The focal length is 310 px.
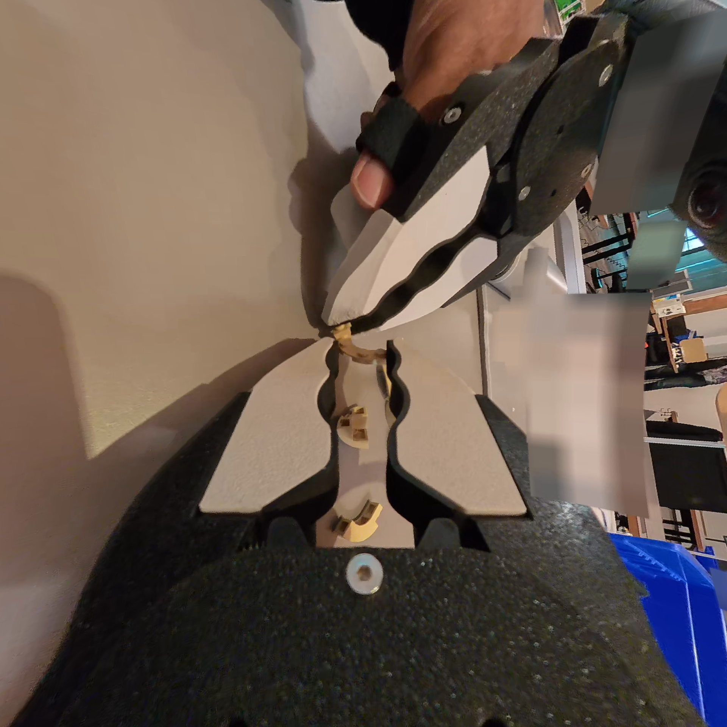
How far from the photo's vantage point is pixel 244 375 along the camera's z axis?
127 millimetres

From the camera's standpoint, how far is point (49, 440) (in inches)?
3.41

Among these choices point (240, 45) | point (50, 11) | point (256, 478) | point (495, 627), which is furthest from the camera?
point (240, 45)

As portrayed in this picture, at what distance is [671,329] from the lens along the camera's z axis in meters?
4.482

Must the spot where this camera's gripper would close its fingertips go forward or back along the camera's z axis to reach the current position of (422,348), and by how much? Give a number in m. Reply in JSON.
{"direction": "forward", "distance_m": 0.072}

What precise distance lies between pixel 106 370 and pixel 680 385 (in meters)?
5.779

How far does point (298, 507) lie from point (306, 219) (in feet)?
0.478

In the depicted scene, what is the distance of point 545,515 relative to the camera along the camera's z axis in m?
0.063

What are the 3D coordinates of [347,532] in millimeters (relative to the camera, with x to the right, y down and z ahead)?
(-7, 77, 140)

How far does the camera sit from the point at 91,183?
0.103 metres

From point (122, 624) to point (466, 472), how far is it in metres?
0.067

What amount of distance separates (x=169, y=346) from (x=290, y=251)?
0.073 m

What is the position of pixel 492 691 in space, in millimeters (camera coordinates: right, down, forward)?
(16, 42, 39)

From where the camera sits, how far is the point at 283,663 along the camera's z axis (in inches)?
1.60

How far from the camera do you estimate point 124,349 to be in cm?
10.2

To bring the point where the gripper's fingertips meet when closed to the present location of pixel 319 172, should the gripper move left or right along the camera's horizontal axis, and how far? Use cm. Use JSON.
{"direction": "left", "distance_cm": 2.5}

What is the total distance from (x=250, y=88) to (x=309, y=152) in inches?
1.47

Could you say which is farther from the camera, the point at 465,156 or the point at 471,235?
the point at 471,235

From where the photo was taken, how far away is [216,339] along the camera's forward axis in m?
0.122

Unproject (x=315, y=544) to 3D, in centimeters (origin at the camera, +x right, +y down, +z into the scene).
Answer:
(-2.1, 8.1, 13.7)

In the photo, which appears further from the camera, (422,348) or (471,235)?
(422,348)

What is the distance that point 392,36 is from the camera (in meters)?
0.152

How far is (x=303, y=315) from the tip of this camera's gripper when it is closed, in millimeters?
34

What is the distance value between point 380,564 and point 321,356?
72 mm

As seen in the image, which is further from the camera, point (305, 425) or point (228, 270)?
point (228, 270)

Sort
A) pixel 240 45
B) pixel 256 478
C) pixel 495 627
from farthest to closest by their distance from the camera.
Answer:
1. pixel 240 45
2. pixel 256 478
3. pixel 495 627

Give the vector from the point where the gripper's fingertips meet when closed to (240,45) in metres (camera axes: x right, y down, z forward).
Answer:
(-0.061, -0.149, 0.008)
